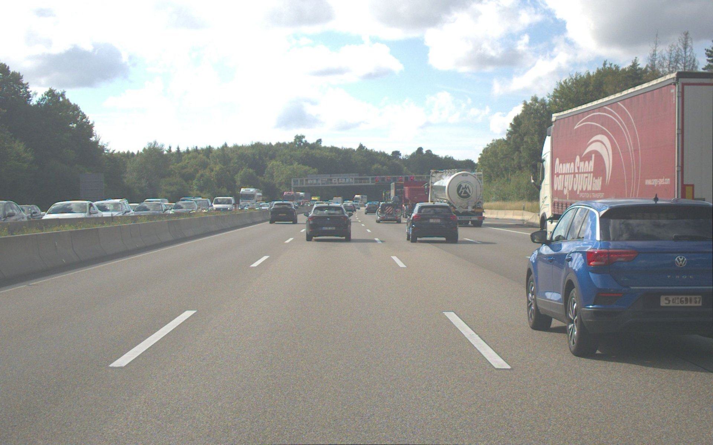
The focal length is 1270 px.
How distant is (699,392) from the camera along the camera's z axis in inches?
404

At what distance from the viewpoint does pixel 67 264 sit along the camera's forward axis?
28238 millimetres

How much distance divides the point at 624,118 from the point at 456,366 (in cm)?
1886

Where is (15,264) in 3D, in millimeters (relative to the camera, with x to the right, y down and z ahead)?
(-6498, 879, 24427)

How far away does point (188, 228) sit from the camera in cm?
5032

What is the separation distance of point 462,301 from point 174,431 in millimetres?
11167

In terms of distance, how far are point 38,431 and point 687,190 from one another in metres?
17.3

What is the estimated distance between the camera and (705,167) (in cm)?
2250

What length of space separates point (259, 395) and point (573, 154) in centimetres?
2689

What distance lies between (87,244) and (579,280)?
2062cm

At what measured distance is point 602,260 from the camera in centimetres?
1158

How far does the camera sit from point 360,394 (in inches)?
397

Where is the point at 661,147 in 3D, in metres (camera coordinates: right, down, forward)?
(6.22, -1.42, 25.76)

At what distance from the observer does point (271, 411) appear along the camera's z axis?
912cm

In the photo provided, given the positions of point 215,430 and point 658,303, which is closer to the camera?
point 215,430

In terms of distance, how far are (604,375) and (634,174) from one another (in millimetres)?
17836

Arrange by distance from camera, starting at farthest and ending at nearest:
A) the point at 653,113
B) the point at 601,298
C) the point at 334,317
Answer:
the point at 653,113 → the point at 334,317 → the point at 601,298

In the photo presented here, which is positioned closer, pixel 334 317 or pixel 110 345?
pixel 110 345

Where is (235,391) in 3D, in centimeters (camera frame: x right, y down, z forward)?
(-95, 138, 1017)

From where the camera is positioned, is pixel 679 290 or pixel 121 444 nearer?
pixel 121 444

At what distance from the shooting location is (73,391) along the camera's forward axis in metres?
10.0

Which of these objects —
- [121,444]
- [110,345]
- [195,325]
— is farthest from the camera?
[195,325]

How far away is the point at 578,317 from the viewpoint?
41.0 feet
